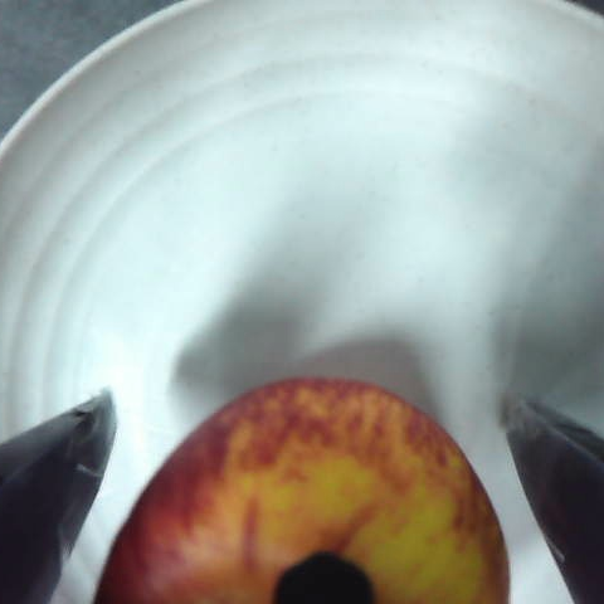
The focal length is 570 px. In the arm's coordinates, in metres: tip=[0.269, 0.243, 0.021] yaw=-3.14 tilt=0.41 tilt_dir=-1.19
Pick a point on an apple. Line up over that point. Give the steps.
Apple: at (320, 490)
Going straight down, the gripper lands at: (313, 410)
Error right in the picture ≈ 0.009 m
Error up in the picture ≈ -0.001 m
Picture right, in the arm's axes = (cos(yaw), sin(yaw)) = (cos(-3.14), sin(-3.14)) = (-1.000, -0.002)
Picture up, in the arm's axes = (-sin(yaw), cos(yaw)) = (0.002, -1.000)
Move = error right × picture right + error up × picture up = 0.009 × (-1.000, -0.002) + (-0.001) × (0.002, -1.000) = (-0.009, 0.001) m
New position = tip + move = (0.269, 0.243) + (-0.009, 0.001) = (0.260, 0.244) m
Distance to move = √((-0.009)² + 0.001²) = 0.009 m
Lined up before moving (within 0.02 m)? 0.009 < 0.02, so yes
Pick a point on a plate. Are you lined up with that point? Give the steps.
Plate: at (437, 200)
Going straight down, the gripper lands at: (313, 410)
Error right in the picture ≈ 0.028 m
Error up in the picture ≈ 0.050 m
Picture right, in the arm's axes = (cos(yaw), sin(yaw)) = (cos(-3.14), sin(-3.14)) = (-1.000, -0.002)
Picture up, in the arm's axes = (-sin(yaw), cos(yaw)) = (0.002, -1.000)
Move = error right × picture right + error up × picture up = 0.028 × (-1.000, -0.002) + 0.050 × (0.002, -1.000) = (-0.028, -0.050) m
New position = tip + move = (0.269, 0.243) + (-0.028, -0.050) = (0.241, 0.193) m
Distance to move = √((-0.028)² + (-0.050)²) = 0.057 m
Lined up (within 0.02 m)? 0.057 ≥ 0.02, so no
